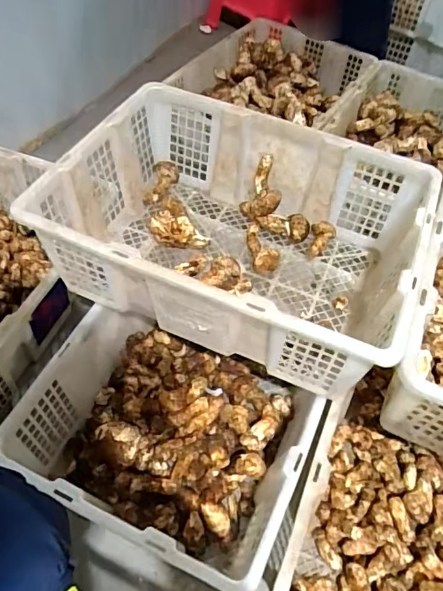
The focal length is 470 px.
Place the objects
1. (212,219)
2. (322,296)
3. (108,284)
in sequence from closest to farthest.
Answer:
(108,284)
(322,296)
(212,219)

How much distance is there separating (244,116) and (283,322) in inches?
15.56

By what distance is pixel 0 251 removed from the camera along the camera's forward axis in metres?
0.848

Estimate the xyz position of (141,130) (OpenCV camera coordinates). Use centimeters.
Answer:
(-13.3, -27.6, 78.7)

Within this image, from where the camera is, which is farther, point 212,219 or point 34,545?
point 212,219

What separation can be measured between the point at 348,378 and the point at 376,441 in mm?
246

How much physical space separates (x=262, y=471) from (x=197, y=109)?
581mm

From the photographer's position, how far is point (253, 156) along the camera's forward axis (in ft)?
2.559

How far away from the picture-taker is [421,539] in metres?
0.663

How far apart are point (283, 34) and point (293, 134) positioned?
2.347 feet

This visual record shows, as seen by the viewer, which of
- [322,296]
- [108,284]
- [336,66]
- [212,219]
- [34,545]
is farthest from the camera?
[336,66]

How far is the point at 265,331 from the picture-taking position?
1.903 ft

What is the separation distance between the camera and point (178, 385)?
0.760 metres

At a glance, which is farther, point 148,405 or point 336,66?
point 336,66

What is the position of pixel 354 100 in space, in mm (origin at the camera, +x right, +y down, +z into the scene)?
(316, -465, 1108)

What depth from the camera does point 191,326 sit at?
0.631 m

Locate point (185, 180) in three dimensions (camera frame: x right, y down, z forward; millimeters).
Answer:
(-68, -216, 886)

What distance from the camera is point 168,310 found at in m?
0.624

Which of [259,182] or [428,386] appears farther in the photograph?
[259,182]

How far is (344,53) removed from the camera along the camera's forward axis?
1.244 metres

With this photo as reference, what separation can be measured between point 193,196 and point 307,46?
26.91 inches

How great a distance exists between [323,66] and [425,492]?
3.588 feet

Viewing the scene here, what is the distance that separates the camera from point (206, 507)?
0.669m
